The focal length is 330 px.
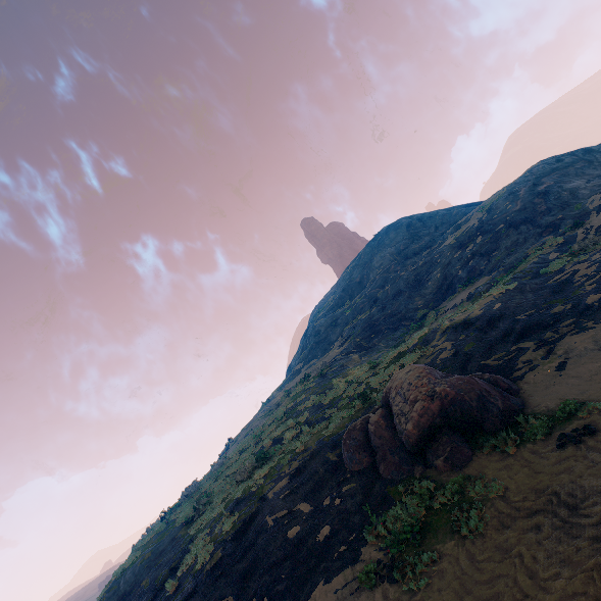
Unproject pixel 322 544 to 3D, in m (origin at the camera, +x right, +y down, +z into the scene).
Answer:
(0.64, 6.78, 8.84)

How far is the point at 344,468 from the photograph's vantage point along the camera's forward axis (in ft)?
36.3

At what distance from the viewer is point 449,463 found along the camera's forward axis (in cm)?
854

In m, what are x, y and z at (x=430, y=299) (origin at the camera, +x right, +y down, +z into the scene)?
(10.80, -0.04, 26.81)

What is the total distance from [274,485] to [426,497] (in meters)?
6.51

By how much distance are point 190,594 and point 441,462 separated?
896cm

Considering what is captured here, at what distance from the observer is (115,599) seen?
13832 mm

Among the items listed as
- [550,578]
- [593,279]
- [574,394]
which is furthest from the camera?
[593,279]

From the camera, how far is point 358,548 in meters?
8.09

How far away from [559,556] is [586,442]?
2764 mm

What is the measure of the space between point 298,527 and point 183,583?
16.7 feet

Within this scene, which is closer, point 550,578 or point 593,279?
point 550,578

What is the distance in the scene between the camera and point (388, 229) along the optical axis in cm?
4822

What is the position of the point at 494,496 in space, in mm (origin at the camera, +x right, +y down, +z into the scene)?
(4162, 4203, 6754)

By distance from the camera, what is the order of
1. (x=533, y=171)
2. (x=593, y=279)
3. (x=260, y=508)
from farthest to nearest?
(x=533, y=171) > (x=593, y=279) > (x=260, y=508)

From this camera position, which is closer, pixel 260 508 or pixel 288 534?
pixel 288 534

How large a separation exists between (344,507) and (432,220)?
1600 inches

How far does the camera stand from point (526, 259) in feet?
63.5

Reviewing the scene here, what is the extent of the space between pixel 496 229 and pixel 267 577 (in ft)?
87.9

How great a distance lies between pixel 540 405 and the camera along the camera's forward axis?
8.46 metres

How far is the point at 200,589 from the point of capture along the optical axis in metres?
10.0

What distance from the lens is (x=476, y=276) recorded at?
22.7 m

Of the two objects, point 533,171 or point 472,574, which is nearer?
point 472,574
